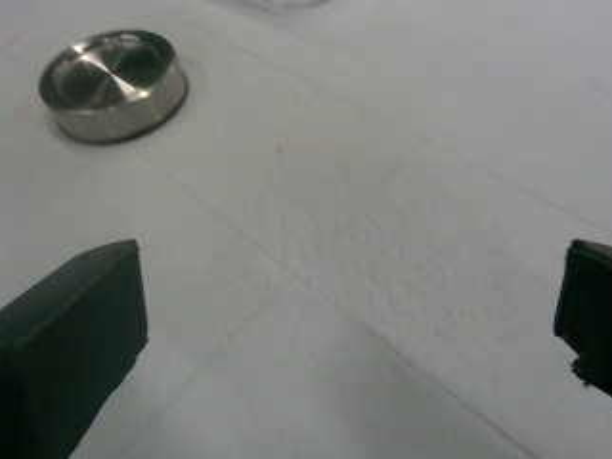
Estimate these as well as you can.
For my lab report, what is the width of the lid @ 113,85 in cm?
Just about 6.7 cm.
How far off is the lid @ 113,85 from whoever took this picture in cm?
21.2 cm or so.
